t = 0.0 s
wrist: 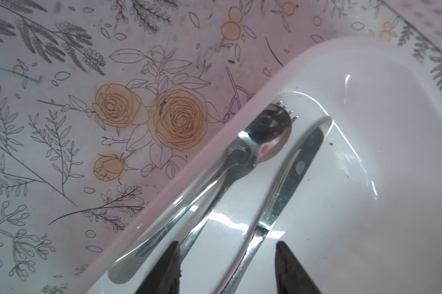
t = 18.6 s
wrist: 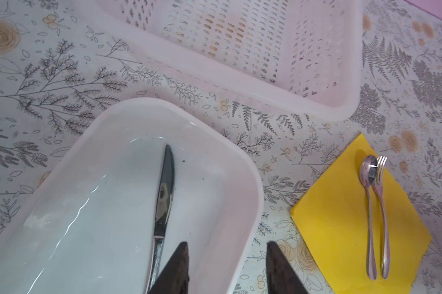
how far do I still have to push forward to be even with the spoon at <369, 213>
15.9 centimeters

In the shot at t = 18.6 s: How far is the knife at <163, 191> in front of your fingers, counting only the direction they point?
11.5 centimeters

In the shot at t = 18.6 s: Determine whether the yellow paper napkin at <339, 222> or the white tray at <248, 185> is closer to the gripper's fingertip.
The white tray

